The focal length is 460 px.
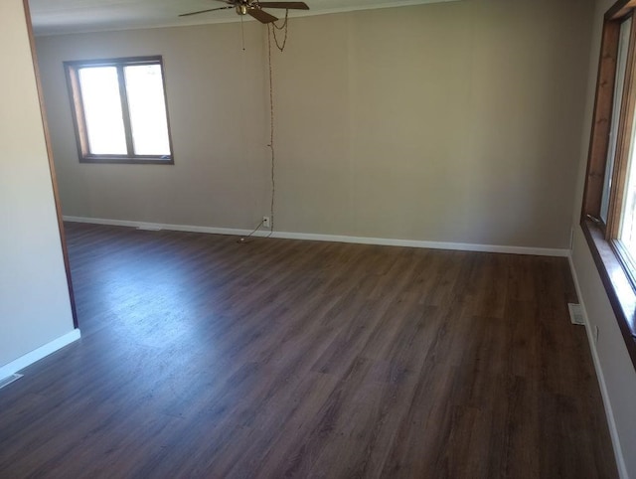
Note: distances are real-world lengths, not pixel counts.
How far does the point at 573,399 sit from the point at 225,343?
206 centimetres

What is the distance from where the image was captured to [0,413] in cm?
240

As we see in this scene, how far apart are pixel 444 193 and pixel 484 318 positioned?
6.18 feet

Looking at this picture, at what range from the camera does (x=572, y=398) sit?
7.80ft

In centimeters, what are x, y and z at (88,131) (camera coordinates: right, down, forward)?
(-323, -152, 653)

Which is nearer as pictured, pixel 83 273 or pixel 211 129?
pixel 83 273

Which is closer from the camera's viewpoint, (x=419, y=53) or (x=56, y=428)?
(x=56, y=428)

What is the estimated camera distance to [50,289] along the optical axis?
9.87ft

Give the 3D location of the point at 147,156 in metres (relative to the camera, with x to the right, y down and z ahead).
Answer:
(-2.28, -1.11, 6.20)

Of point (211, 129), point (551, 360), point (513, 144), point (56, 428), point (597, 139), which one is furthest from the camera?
point (211, 129)

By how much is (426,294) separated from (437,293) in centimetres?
9

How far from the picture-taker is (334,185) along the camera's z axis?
532 cm

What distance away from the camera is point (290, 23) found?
5035 mm

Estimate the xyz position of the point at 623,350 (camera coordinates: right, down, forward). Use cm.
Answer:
(130, 47, 196)

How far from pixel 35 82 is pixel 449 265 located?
3639 mm

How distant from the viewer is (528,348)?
9.49ft

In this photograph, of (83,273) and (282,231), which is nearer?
(83,273)

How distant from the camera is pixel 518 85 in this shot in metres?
4.41

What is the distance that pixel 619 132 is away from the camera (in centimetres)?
299

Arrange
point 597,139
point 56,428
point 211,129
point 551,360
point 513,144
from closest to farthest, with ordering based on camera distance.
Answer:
point 56,428 → point 551,360 → point 597,139 → point 513,144 → point 211,129

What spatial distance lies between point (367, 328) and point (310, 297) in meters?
0.73

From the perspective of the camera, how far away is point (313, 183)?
17.7 feet

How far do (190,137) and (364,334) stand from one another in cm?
383
